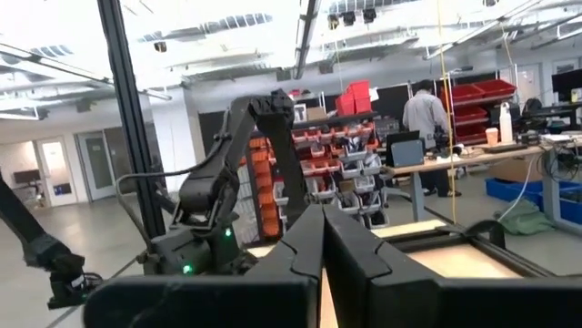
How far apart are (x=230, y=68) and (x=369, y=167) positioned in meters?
3.204

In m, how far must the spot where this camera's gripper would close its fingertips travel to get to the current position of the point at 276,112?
0.472

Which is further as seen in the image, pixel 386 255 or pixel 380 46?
pixel 380 46

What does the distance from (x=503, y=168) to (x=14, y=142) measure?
6.663m

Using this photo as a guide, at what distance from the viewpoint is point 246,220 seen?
2.986 meters

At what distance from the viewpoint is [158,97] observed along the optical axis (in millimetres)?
4660

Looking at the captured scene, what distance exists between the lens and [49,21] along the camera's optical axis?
10.131ft

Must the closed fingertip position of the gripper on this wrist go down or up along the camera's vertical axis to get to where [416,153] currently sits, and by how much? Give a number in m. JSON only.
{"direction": "up", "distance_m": 0.109}

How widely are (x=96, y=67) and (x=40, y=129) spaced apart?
1.442m

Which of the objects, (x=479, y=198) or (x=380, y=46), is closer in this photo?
(x=479, y=198)

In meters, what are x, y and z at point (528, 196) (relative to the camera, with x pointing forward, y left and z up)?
(2.770, -2.246, -0.295)

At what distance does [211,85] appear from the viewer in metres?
4.733

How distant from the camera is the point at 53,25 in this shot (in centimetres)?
315.4

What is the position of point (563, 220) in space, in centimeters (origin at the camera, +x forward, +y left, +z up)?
(249.5, -231.7, -46.8)

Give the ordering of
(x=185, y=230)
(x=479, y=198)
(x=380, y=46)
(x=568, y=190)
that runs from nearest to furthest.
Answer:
(x=185, y=230) < (x=568, y=190) < (x=479, y=198) < (x=380, y=46)

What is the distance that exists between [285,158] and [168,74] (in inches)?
185.05

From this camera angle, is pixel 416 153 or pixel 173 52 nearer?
pixel 416 153

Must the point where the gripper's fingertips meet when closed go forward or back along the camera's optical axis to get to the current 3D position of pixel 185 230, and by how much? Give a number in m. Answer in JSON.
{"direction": "forward", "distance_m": 0.264}

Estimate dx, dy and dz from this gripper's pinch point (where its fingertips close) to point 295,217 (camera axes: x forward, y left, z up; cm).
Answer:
(56.0, 0.5, -9.9)

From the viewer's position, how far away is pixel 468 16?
4.236 metres

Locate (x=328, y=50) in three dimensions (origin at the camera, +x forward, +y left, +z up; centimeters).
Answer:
(456.0, -56.2, 177.7)

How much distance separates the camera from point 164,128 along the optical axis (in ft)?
15.560

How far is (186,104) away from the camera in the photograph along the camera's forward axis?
475.3 cm

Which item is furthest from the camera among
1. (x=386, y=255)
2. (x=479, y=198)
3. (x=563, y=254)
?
(x=479, y=198)

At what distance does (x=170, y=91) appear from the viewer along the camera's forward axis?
470.0 cm

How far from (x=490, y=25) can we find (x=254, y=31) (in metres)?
3.568

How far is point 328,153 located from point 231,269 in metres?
1.984
